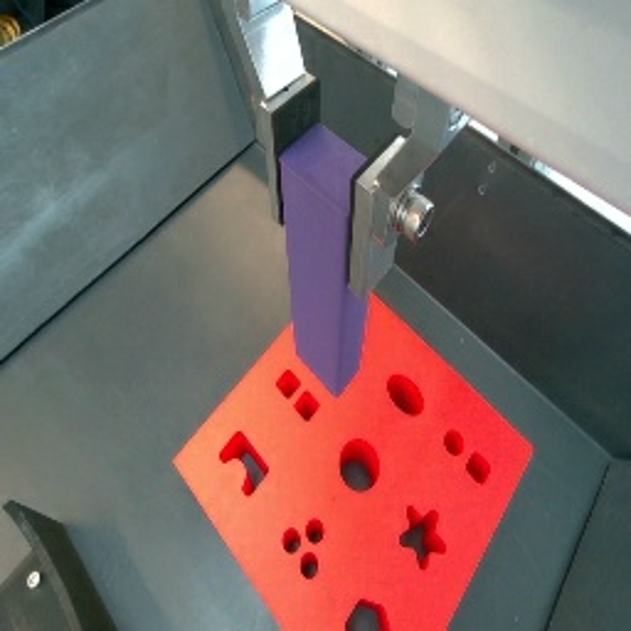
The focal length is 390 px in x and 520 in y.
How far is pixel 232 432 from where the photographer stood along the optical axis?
350 mm

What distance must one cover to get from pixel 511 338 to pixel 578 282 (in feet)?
0.290

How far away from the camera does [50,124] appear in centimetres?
45.0

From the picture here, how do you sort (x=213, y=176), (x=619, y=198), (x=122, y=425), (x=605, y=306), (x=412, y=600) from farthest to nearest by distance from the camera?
1. (x=213, y=176)
2. (x=122, y=425)
3. (x=605, y=306)
4. (x=412, y=600)
5. (x=619, y=198)

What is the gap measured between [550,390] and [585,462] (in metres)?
0.060

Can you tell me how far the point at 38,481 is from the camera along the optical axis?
382mm

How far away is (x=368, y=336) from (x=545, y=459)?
204 millimetres

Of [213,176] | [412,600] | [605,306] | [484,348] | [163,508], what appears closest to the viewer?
[412,600]

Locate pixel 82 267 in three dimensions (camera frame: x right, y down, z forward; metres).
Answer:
(-0.280, -0.045, 0.473)

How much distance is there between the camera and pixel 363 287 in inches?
5.32

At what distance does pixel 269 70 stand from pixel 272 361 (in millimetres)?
272

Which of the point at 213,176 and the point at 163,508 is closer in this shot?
the point at 163,508

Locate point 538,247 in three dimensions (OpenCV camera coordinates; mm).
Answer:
(213, -47, 354)

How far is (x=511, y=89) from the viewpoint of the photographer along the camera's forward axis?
6.7 cm

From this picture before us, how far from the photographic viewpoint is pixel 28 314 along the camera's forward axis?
0.447 m

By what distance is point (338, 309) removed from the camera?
153 millimetres

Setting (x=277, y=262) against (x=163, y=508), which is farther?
(x=277, y=262)

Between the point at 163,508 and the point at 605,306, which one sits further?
the point at 163,508

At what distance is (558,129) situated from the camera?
0.211 ft

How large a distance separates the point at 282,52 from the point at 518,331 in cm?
37.2

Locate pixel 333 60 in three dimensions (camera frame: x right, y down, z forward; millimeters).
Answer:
(29, -217, 434)

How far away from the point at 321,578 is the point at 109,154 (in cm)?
44.4

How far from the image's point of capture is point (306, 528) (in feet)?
1.051
